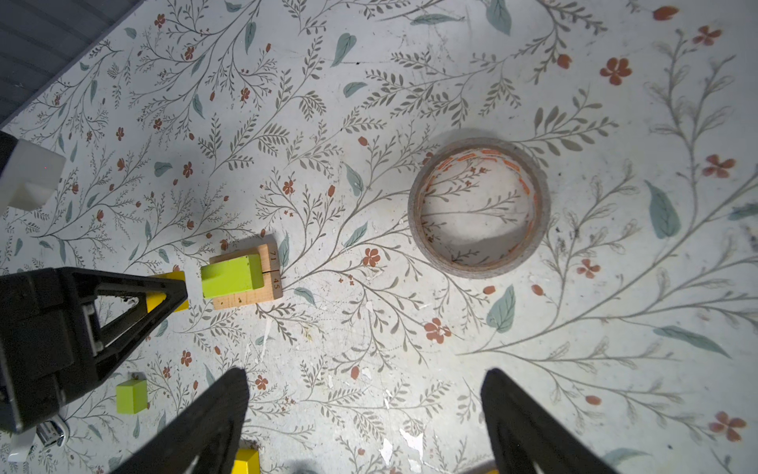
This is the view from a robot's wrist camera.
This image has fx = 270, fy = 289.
Query: Does the lime-green cube at x=130, y=390 fit in 15 mm of space side to side? (Y/N)
Result: N
Query: Could you tell me the width of the lime-green bar at x=235, y=275, in mm?
Result: 28
Query: Compute the norm of the vector from the lime-green cube at x=130, y=390 to the lime-green bar at x=235, y=275. (Unit: mm)
Result: 214
Query: Please compute the straight-line distance between the yellow cube at x=248, y=456 and the tape roll at x=480, y=198. (Unit: mm)
Result: 304
Query: I'm trying to figure out if the yellow cube at x=248, y=456 or the tape roll is closer to the camera. Which?
Result: tape roll
Query: Which has the larger depth value, the lime-green bar at x=235, y=275 or the lime-green cube at x=130, y=390?
Result: lime-green cube
